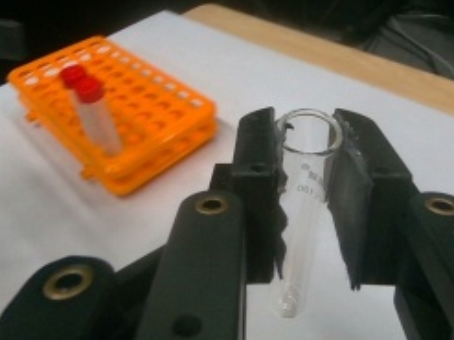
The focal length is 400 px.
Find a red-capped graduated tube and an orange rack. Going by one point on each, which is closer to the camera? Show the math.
Red-capped graduated tube: at (94, 116), depth ≈ 30.7 cm
Orange rack: at (162, 113), depth ≈ 38.6 cm
Depths: 30.7 < 38.6
Answer: red-capped graduated tube
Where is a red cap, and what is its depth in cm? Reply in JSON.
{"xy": [90, 90], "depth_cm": 29.3}
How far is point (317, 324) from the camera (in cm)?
27.1
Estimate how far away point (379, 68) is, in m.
0.542
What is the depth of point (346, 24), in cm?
167.8
